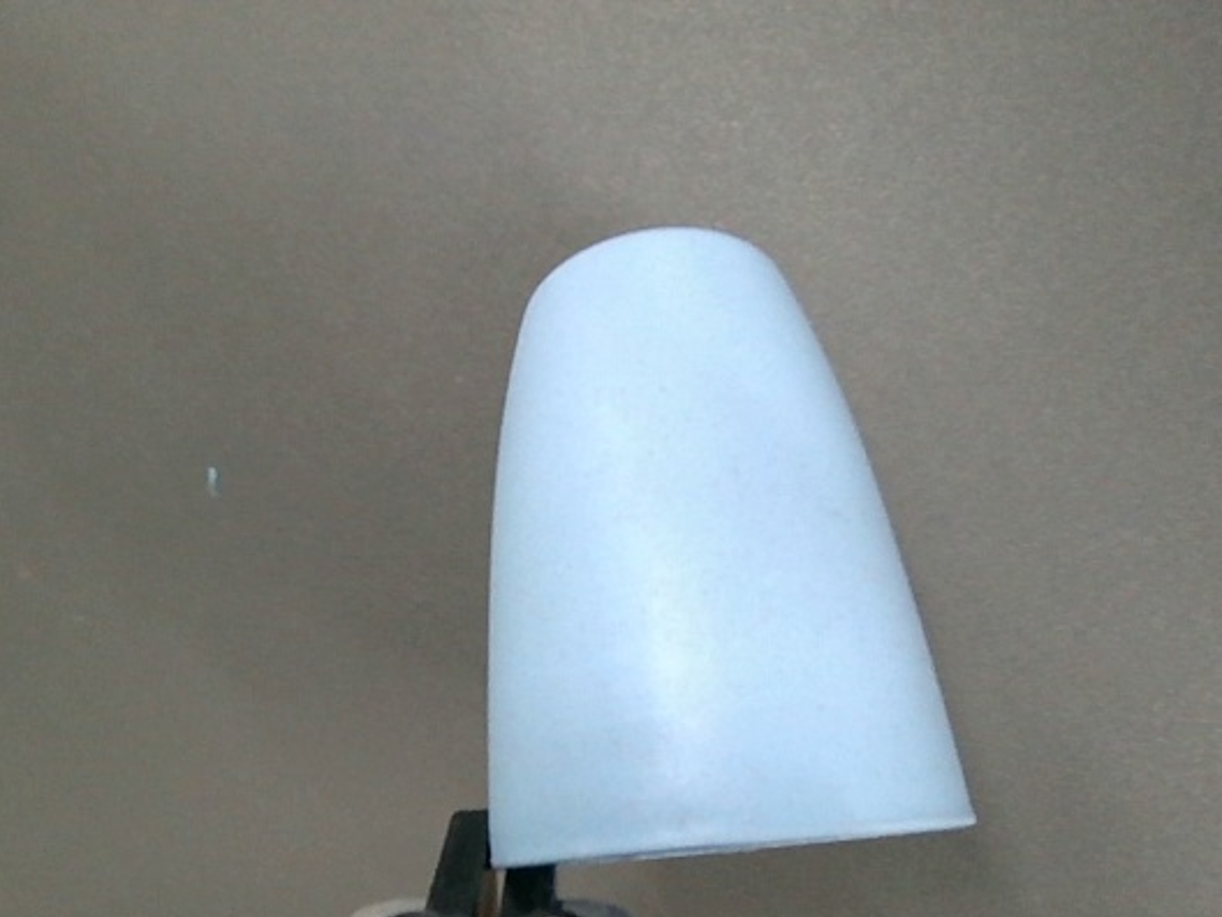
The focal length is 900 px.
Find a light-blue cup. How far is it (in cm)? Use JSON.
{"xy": [711, 677], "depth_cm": 13.6}
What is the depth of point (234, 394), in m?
0.248
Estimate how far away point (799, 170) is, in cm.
19.7
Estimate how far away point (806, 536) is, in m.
0.145
